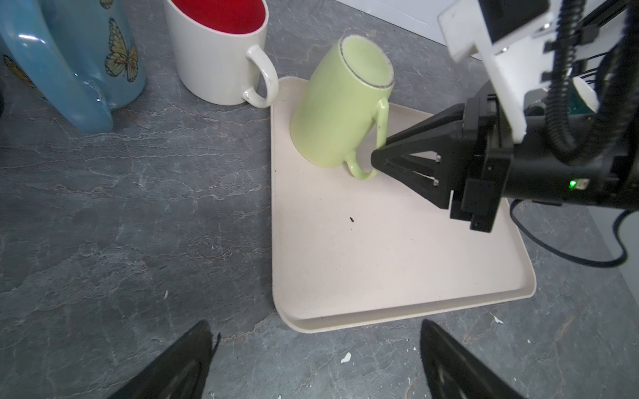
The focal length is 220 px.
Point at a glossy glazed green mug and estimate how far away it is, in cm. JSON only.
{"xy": [342, 104], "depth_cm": 19.8}
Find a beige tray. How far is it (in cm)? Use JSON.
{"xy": [400, 263], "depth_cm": 26.0}
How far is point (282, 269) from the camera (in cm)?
20.8
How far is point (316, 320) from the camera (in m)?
0.205
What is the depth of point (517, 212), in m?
0.389
